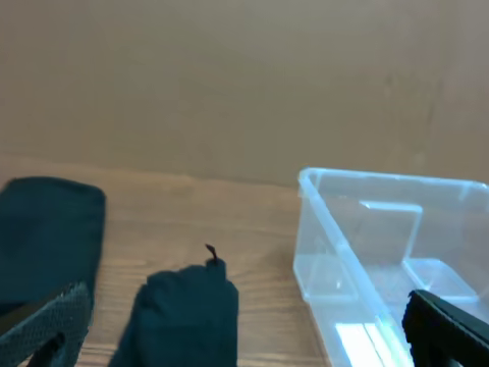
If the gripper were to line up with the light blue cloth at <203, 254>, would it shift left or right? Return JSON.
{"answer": null}

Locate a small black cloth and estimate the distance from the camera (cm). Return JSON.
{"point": [181, 316], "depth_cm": 31.0}

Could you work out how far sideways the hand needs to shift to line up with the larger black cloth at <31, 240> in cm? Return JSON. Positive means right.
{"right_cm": -23.3}

